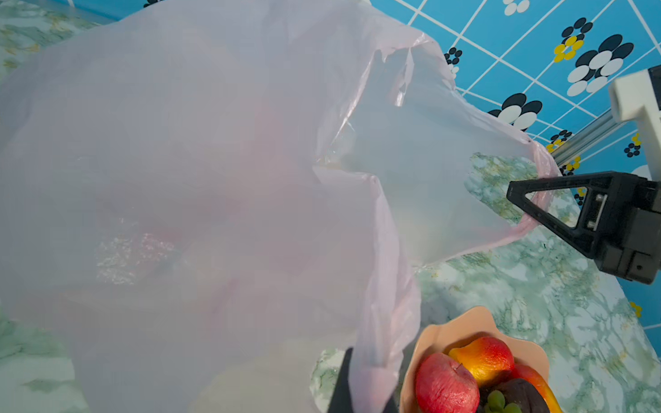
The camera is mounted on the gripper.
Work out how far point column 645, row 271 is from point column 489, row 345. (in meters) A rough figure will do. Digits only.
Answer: 0.20
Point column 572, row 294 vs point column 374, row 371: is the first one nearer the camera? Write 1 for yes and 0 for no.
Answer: 0
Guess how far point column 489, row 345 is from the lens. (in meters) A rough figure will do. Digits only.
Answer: 0.35
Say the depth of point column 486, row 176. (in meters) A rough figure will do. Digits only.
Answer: 0.61
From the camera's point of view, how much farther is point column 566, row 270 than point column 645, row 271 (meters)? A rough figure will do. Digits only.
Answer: 0.39
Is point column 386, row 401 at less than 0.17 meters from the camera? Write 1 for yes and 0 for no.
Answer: 1
